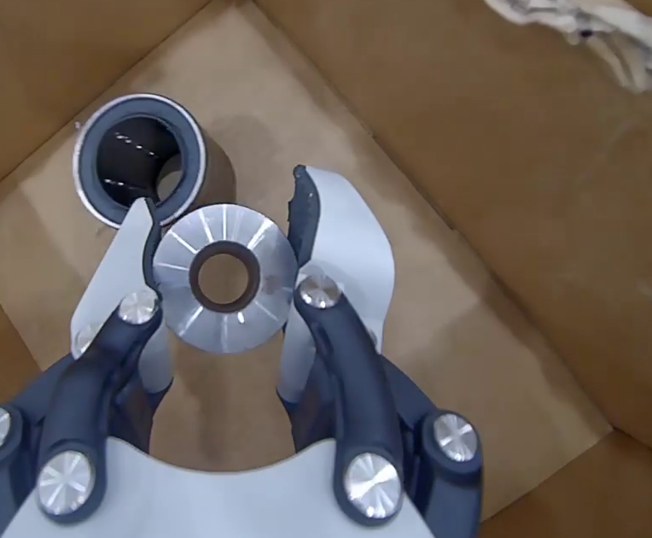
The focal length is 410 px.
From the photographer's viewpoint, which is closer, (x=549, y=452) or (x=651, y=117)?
(x=651, y=117)

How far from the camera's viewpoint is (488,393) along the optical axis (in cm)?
21.1

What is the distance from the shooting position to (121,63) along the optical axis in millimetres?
184

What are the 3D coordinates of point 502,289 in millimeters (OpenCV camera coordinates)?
(79, 8, 207)

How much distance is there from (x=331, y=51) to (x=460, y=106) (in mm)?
74

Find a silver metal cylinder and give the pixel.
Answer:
(224, 277)

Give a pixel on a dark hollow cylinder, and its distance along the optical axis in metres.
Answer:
(140, 167), 0.157 metres

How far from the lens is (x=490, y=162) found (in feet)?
0.431

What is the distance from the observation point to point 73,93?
6.97 inches

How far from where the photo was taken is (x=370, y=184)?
7.99 inches

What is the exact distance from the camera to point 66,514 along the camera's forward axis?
53 mm

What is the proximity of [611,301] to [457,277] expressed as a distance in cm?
7.6

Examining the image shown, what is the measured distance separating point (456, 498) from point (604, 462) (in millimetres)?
167

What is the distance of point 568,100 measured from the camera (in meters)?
0.085

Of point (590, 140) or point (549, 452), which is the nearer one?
point (590, 140)

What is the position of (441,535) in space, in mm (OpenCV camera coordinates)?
(17, 40, 70)

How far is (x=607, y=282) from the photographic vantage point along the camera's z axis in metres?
0.128

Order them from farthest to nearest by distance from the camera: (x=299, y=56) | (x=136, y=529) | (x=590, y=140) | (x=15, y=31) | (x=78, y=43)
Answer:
(x=299, y=56) > (x=78, y=43) > (x=15, y=31) > (x=590, y=140) > (x=136, y=529)

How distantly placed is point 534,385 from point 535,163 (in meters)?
0.132
